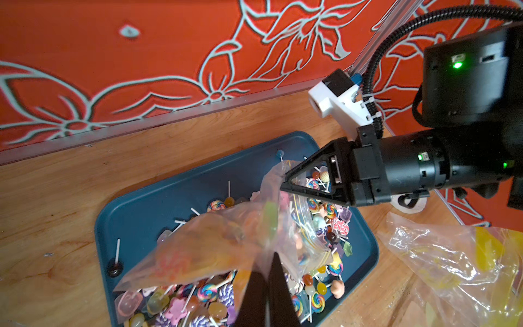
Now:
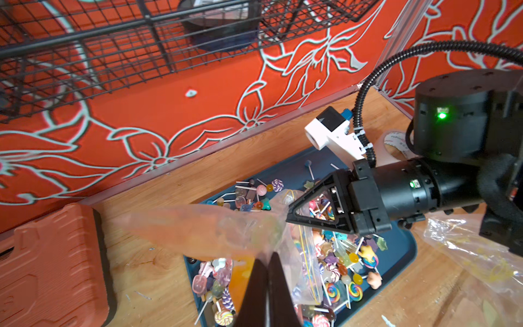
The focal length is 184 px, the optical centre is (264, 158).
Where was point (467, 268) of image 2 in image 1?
[417, 272]
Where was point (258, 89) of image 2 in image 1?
[230, 52]
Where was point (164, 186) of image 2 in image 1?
[81, 163]
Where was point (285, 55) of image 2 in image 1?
[270, 14]
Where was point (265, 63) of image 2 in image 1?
[244, 18]
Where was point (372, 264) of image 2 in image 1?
[337, 271]
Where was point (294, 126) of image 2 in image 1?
[268, 108]
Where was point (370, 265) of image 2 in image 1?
[334, 272]
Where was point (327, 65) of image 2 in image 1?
[313, 43]
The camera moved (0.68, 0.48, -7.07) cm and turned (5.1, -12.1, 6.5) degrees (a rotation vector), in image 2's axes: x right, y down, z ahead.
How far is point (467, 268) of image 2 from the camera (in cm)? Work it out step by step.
Same point in image 1: (417, 272)
Lens distortion: small, but non-square pixels can throw off triangulation
Depth by eye ≈ 29.9 cm
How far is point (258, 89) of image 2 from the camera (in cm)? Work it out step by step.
Same point in image 1: (230, 52)
Lens distortion: small, but non-square pixels can throw off triangulation
Depth by eye ≈ 42.0 cm
